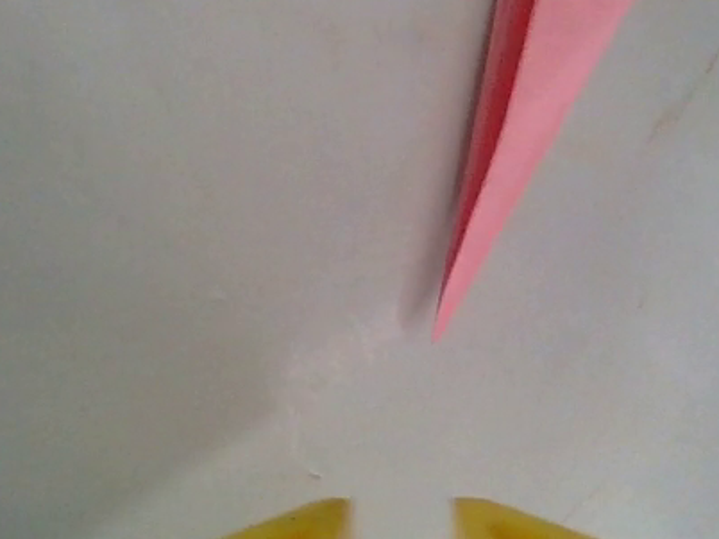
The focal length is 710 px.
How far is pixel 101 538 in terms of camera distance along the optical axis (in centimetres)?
10.3

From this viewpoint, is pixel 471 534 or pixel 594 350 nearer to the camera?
pixel 471 534

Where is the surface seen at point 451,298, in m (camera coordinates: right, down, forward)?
(0.017, 0.005, 0.125)

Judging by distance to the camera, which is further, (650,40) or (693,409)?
(693,409)

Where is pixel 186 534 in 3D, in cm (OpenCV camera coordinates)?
(-2.7, 4.1, 10.9)

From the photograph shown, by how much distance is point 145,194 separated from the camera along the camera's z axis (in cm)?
9.7

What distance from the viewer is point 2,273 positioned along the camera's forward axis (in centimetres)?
9.0

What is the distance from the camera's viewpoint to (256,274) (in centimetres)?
10.8

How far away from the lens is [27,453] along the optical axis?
0.313ft

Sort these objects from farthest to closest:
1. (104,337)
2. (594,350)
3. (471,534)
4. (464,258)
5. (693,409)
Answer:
1. (693,409)
2. (594,350)
3. (464,258)
4. (104,337)
5. (471,534)

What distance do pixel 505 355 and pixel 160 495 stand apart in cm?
6.8

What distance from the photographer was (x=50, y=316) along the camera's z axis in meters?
0.094

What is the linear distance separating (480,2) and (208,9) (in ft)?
0.157

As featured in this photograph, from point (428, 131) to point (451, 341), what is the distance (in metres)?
0.038

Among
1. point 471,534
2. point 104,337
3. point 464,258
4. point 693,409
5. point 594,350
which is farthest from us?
point 693,409

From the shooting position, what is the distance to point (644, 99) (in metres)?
0.144

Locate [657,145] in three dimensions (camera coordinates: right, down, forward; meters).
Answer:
(0.064, -0.027, 0.149)

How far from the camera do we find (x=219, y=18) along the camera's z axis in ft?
0.322

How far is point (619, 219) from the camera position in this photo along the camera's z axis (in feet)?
0.480

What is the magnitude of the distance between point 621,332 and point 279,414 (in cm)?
8.2

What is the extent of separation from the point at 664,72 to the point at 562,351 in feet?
0.206

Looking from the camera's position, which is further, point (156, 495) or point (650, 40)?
point (650, 40)

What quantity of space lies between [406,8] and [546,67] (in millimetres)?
32
